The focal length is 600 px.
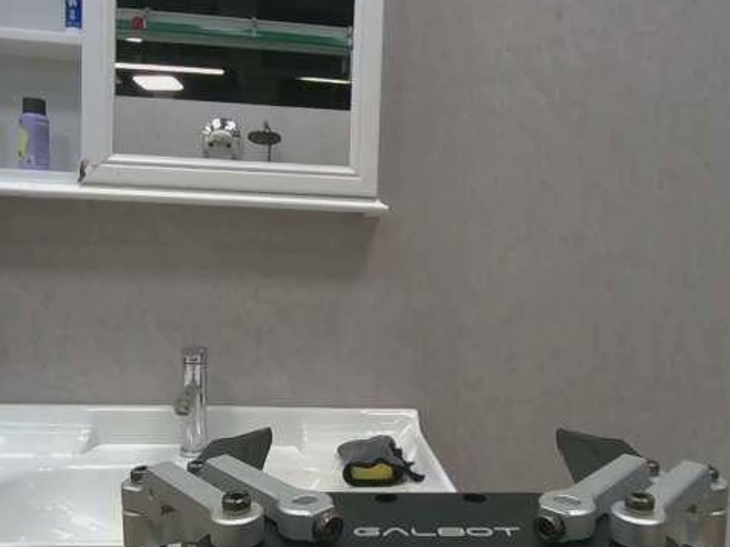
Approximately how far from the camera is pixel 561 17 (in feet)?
3.805

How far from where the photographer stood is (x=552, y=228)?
1171mm

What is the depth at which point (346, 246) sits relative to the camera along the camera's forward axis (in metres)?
1.131

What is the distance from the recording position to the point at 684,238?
1203 millimetres

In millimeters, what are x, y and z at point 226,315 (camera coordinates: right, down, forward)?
(-252, 78, 1113)

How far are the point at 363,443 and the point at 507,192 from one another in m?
0.546

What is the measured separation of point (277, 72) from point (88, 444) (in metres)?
0.717

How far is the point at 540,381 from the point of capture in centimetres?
117.9

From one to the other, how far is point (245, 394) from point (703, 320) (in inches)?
36.85

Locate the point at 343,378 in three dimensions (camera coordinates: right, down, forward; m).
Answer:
(-0.040, 0.200, 1.139)

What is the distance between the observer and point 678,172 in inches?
47.13

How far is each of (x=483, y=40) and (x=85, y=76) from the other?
27.43 inches

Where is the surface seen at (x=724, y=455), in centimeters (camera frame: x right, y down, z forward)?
(76.3, 38.6, 122.5)

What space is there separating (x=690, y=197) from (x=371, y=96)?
0.691 metres

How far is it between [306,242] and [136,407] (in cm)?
42.9

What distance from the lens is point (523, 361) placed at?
1174 mm

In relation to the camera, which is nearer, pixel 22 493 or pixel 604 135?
pixel 22 493

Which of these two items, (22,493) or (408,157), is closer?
(22,493)

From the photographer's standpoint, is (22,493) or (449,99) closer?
(22,493)

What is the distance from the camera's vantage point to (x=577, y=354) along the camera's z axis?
1.185 metres

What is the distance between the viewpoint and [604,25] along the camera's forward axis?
3.838 feet
